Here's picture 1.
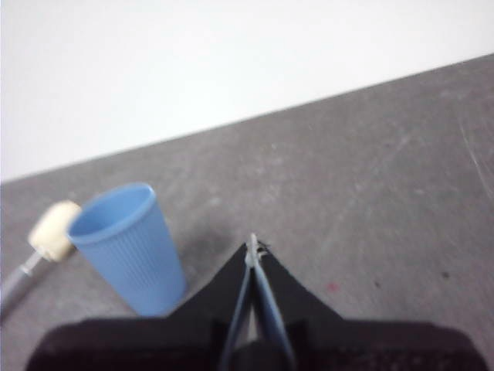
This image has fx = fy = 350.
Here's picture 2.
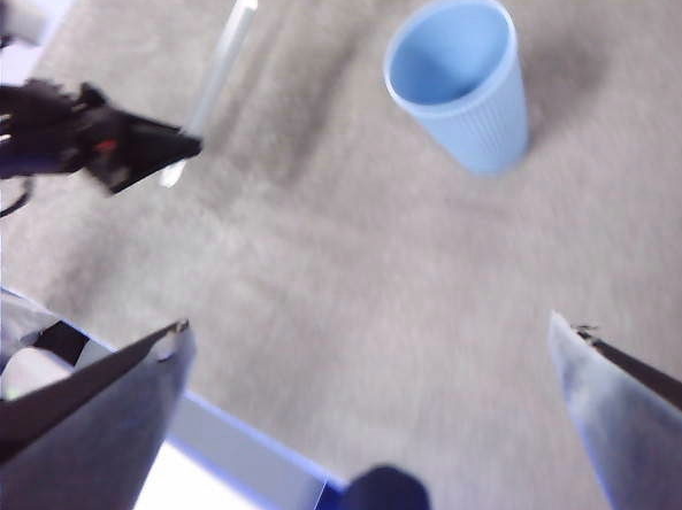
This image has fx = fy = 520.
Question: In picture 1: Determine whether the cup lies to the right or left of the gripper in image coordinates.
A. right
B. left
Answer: B

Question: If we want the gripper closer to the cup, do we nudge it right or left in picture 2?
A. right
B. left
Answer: A

